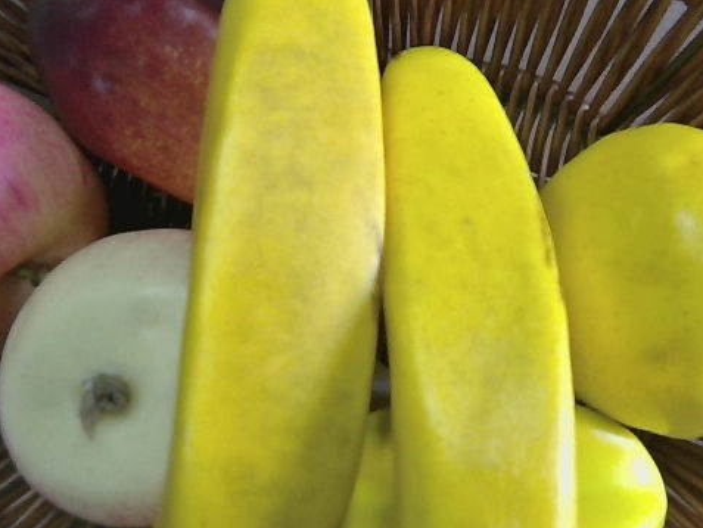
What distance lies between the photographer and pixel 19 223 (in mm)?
179

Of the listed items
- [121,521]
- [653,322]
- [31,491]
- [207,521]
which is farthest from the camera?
[31,491]

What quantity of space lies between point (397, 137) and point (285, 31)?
0.081 ft

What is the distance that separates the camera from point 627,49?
0.634 ft

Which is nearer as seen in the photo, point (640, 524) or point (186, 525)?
point (186, 525)

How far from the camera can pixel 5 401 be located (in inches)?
6.64

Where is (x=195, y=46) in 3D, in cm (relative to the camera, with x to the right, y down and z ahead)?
(-4.1, -5.7, 17.9)

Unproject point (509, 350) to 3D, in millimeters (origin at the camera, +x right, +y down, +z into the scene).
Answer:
(22, 12, 96)

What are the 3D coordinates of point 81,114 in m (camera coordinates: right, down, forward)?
(-0.072, -0.040, 0.187)

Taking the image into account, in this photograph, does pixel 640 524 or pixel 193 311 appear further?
pixel 640 524

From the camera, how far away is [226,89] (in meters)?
0.102

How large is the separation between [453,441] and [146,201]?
157 millimetres

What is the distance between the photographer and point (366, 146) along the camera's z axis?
0.343 ft

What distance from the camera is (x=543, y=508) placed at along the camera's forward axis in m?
0.089

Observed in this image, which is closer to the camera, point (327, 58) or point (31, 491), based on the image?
point (327, 58)

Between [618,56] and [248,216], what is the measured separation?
14.9cm

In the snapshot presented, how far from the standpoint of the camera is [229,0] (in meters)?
0.117

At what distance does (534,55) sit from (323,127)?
0.132 m

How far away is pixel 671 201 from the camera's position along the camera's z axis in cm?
14.6

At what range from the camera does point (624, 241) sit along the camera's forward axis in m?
0.149

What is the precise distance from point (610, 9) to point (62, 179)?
0.159 m

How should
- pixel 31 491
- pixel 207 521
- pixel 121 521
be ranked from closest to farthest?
pixel 207 521 → pixel 121 521 → pixel 31 491

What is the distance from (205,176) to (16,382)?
3.83 inches
